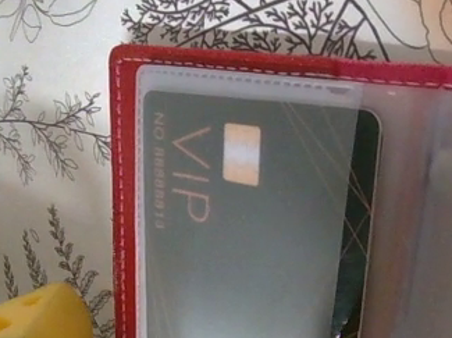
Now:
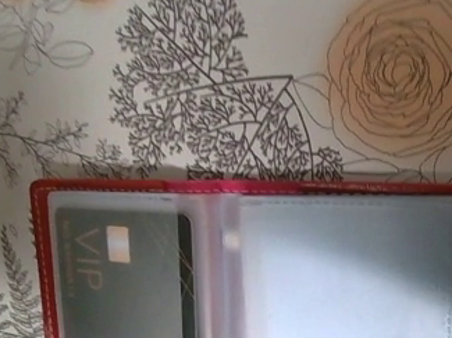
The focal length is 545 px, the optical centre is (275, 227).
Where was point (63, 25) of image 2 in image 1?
out of view
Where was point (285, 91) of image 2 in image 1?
[351, 2]
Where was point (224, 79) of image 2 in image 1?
[262, 2]
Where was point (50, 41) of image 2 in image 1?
out of view
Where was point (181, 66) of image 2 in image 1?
out of view
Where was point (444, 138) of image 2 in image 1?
out of view
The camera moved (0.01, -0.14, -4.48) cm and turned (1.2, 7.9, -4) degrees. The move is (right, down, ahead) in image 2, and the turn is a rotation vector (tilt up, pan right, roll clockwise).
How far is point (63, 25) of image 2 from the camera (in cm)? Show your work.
In image 1: out of view, so can't triangulate
Depth by eye ≈ 17.5 cm
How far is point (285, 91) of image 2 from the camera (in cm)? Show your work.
In image 1: (351, 2)
Lens distortion: small
Without the rotation = (351, 2) rotated by (-1.2, -7.9, 4) degrees = (290, 21)
Shift in y = 21 − 91 = -70 px
Pixels from centre = 21 − 227 = -206 px
Depth = (focal length × move down − pixels from centre × move ahead) ÷ shift = (545 × (-0.14) − (-206) × (-4.48)) ÷ (-70) = (-76.3 − 922.88) ÷ (-70) = -999.18 ÷ (-70) = 14.3 cm
